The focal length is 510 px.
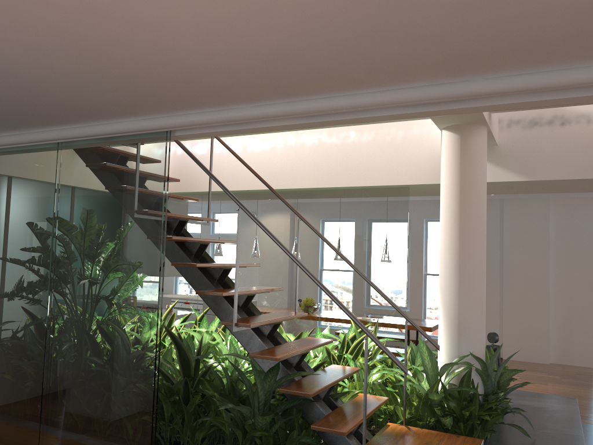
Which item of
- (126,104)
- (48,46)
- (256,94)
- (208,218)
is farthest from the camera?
(208,218)

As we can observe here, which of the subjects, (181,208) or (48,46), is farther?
(181,208)

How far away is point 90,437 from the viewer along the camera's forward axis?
121 inches

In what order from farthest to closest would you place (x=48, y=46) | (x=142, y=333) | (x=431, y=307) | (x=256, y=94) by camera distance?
(x=431, y=307) → (x=142, y=333) → (x=256, y=94) → (x=48, y=46)

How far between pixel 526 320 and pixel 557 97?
7088mm

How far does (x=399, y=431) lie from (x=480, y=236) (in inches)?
57.4

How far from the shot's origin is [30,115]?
2991 mm

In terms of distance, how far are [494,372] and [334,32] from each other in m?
3.13

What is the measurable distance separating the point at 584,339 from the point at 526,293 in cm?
107

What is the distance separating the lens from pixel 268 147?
17.7 feet

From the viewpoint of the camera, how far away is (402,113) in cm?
243

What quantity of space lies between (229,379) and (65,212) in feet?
5.04

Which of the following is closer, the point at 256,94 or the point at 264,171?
the point at 256,94

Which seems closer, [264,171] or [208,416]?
[208,416]

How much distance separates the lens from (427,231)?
9.40 metres

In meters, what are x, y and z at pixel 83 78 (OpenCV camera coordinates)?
(-0.96, -0.65, 2.31)

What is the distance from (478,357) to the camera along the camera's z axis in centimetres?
356

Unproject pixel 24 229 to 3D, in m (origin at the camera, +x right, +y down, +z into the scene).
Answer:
(-1.85, 0.05, 3.49)

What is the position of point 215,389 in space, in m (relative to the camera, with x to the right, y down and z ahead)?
(-0.54, 1.09, 3.38)

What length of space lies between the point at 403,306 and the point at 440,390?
1.35 m

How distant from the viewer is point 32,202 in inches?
137

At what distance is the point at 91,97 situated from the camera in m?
2.60

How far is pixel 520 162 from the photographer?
428 cm
